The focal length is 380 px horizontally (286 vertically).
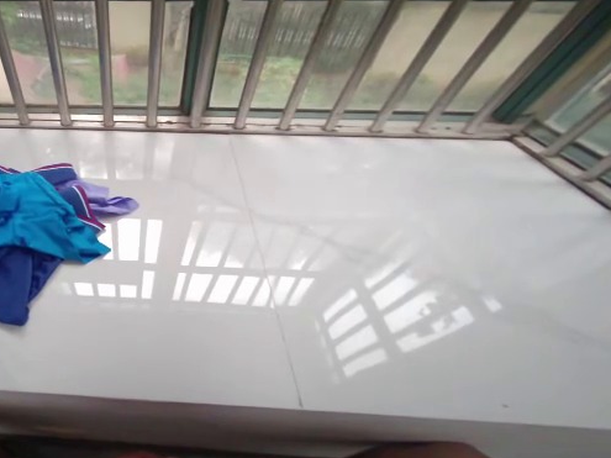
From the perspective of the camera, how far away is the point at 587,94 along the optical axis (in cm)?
110.2

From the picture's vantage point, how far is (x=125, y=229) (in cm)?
120.3

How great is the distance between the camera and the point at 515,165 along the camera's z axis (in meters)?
1.060

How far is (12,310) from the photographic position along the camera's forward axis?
0.412 metres

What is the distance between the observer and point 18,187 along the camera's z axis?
1.520ft

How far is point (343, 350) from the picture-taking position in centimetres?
198.6

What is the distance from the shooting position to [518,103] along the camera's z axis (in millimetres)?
1074

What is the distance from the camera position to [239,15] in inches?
29.03
